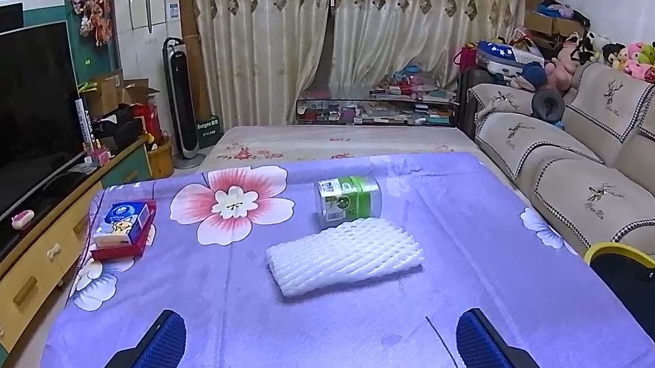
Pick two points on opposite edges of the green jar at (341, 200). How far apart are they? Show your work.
True size ≈ 7.3 cm
Opposite edges: (318, 205), (381, 194)
Size in the image = sqrt((381 - 318)^2 + (205 - 194)^2) = 64 px
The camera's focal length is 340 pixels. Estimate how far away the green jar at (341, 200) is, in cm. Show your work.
Depth = focal length * true size / size in the image = 340 * 7.3 / 64 = 38.8 cm
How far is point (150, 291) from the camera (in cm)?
30.7
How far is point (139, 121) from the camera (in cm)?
192.2
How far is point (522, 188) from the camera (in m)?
1.47
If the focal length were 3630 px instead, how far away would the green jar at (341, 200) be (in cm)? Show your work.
Depth = focal length * true size / size in the image = 3630 * 7.3 / 64 = 414.0 cm
